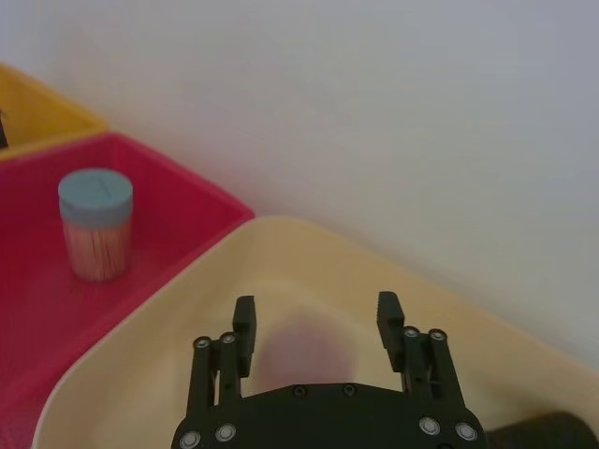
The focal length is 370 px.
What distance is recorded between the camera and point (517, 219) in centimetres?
28.0

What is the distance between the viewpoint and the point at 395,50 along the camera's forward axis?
0.264m

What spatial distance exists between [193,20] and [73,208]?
0.192 meters

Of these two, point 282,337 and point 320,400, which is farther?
point 282,337

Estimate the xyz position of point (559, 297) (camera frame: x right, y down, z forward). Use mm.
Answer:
(211, 59, 293)

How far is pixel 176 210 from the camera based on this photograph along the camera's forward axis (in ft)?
1.218

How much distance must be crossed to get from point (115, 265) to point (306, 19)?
0.254 meters

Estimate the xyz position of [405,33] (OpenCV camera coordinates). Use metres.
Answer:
(0.077, -0.134, 0.256)

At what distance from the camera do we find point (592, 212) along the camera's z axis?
0.833 feet

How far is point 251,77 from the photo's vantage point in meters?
0.324

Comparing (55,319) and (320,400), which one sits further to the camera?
(55,319)

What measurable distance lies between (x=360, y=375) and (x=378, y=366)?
0.019 metres

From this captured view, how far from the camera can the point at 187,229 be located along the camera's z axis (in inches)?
14.74

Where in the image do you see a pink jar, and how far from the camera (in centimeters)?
[304, 347], 30.6 centimeters

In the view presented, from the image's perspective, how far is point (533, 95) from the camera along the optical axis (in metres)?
0.239

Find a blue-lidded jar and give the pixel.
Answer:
(96,225)

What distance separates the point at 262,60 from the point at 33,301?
0.889 ft

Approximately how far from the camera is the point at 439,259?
32.5 cm

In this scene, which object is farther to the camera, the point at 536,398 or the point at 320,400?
the point at 536,398
